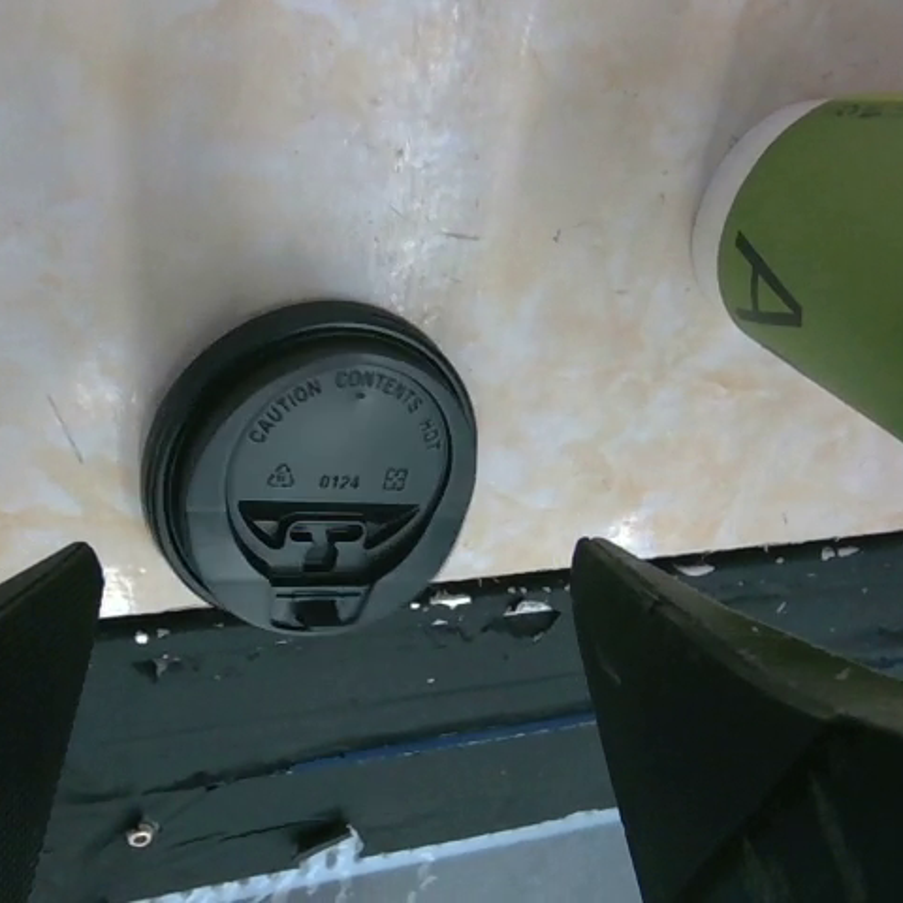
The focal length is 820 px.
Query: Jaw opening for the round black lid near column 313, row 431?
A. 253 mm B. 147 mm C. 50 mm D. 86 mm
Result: D
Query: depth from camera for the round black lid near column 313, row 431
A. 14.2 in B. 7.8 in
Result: B
